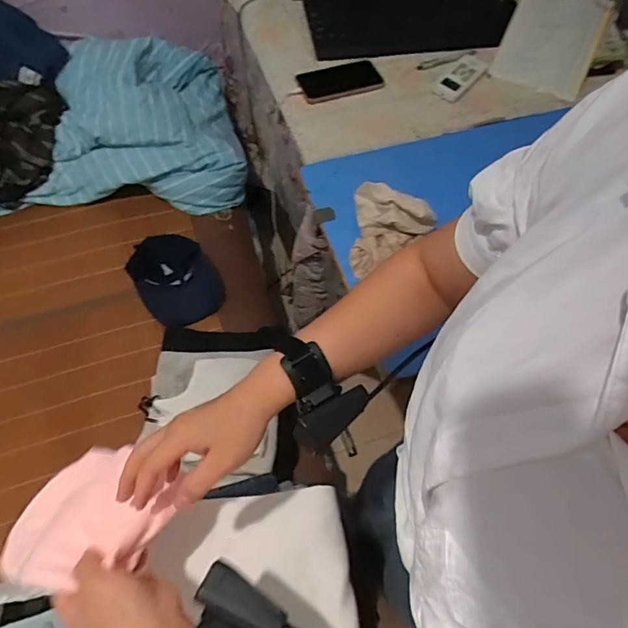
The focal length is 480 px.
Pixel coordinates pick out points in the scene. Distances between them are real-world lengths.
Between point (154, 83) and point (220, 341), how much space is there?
0.715m

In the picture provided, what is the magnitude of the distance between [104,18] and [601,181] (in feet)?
4.924

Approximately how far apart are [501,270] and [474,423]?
96 millimetres

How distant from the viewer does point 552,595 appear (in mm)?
198

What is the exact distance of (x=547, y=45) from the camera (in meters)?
1.009

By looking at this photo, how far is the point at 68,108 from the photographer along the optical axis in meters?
1.157

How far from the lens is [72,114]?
111.5cm

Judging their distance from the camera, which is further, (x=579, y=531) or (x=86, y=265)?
(x=86, y=265)

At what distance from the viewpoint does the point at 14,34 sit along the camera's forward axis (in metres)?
1.111

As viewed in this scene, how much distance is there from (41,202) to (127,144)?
10.48 inches

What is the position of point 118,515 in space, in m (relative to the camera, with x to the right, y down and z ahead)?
(-0.171, 0.177, 0.422)

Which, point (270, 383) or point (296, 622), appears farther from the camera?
point (296, 622)

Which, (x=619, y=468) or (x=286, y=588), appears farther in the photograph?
(x=286, y=588)

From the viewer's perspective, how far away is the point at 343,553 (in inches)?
20.23

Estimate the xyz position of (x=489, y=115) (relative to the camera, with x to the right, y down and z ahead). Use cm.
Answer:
(34.4, -38.8, 94.1)

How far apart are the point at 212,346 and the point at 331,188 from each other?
406mm

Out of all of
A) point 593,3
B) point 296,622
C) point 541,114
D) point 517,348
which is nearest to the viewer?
point 517,348

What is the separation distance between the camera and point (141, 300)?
3.442ft

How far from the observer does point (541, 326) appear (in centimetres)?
24.1

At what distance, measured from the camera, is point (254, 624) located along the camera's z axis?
0.351 metres

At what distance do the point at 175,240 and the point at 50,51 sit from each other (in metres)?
0.558

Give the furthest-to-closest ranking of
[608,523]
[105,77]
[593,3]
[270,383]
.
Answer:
[105,77] > [593,3] > [270,383] > [608,523]

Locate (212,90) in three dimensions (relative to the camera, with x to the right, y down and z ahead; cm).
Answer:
(-27.8, -61.0, 131.4)
